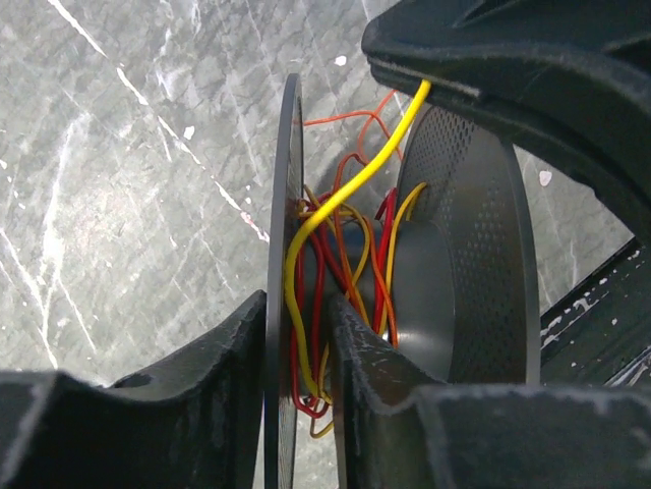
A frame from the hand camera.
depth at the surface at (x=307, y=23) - 29.2 centimeters
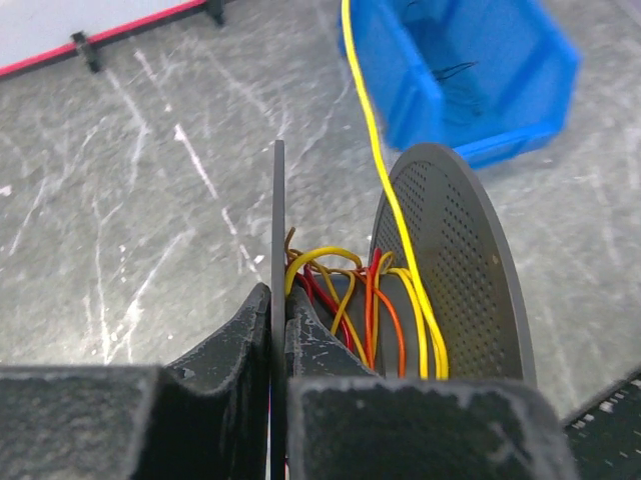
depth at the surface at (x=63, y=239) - 39.7 centimeters
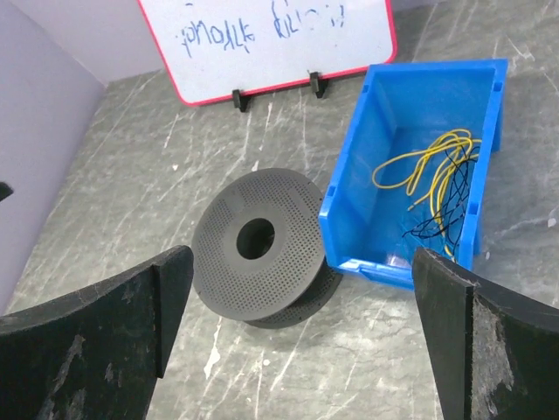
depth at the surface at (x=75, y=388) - 8.2 centimeters
